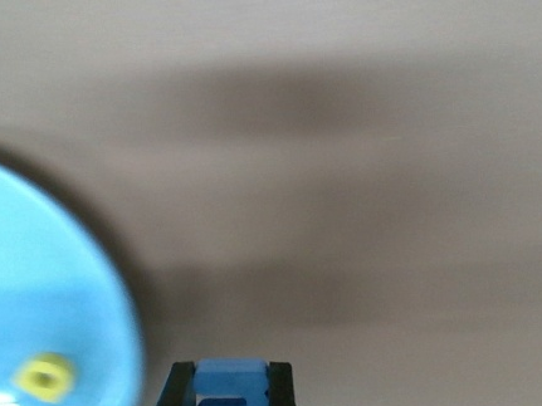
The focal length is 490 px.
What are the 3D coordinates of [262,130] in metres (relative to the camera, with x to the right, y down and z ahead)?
(-0.004, -0.032, 0.212)

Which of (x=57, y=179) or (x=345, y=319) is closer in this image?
(x=57, y=179)

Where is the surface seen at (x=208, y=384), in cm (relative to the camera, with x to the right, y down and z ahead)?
(-1.9, 5.5, 14.8)

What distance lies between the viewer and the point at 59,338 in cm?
24.2

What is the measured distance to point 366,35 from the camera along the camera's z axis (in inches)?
7.81

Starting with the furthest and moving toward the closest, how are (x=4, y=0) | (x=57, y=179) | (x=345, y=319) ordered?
(x=345, y=319) > (x=57, y=179) > (x=4, y=0)

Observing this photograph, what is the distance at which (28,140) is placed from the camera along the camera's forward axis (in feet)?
0.709

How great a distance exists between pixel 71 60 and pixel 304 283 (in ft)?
0.477

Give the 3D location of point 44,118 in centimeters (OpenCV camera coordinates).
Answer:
(-10.0, -3.7, 21.3)

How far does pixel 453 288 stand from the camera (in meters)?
0.235

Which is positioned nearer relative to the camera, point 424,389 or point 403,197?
point 403,197

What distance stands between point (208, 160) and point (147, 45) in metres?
0.054

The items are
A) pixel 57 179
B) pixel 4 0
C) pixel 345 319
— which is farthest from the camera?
pixel 345 319

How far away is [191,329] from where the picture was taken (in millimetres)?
247

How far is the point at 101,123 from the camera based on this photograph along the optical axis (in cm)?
21.3

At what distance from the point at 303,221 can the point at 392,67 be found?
7.7 cm

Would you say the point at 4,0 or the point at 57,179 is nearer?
the point at 4,0

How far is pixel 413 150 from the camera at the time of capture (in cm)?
21.4

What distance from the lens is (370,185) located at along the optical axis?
219mm

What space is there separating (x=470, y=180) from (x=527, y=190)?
0.085ft

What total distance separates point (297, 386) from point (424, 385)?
66mm

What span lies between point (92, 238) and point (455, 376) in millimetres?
196

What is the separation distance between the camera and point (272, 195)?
222mm
